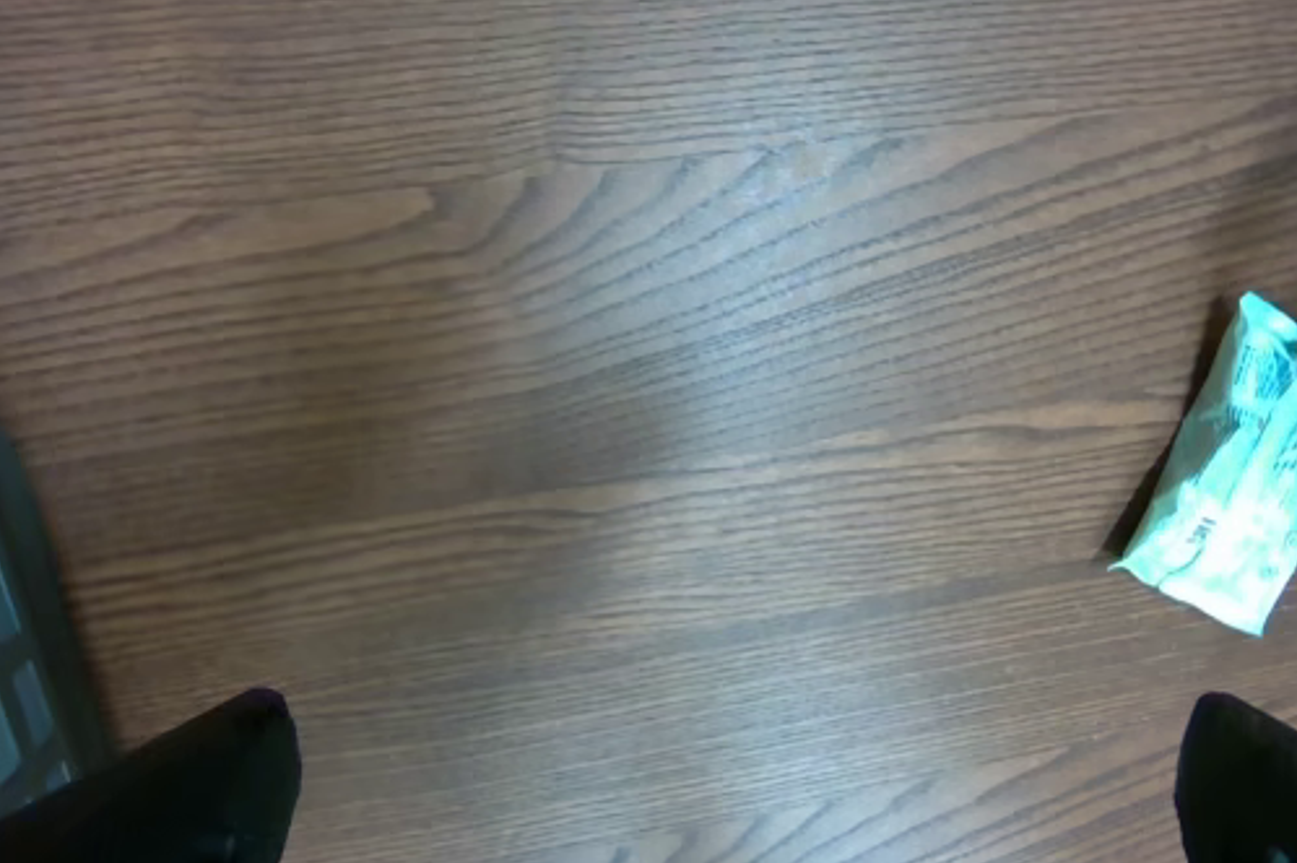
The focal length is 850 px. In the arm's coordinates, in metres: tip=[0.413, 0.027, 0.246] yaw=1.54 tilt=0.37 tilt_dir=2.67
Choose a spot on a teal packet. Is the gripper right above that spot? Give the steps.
Teal packet: pixel (1285, 409)
Going straight down, the gripper lands at: (620, 446)
Offset right in the picture ≈ 0.282 m
Offset up in the picture ≈ 0.016 m
Picture right, in the arm's axes = (cos(yaw), sin(yaw)) = (cos(1.54), sin(1.54)) = (0.031, 1.000)
Picture up, in the arm's axes = (-sin(yaw), cos(yaw)) = (-1.000, 0.031)
Move = offset right · picture right + offset up · picture up = 0.282 · (0.031, 1.000) + 0.016 · (-1.000, 0.031) = (-0.007, 0.282) m
Goal = tip + move = (0.413, 0.027) + (-0.007, 0.282) = (0.406, 0.309) m
Length of the move = √((-0.007)² + 0.282²) = 0.282 m
Lined up (within 0.02 m)? 0.282 ≥ 0.02, so no
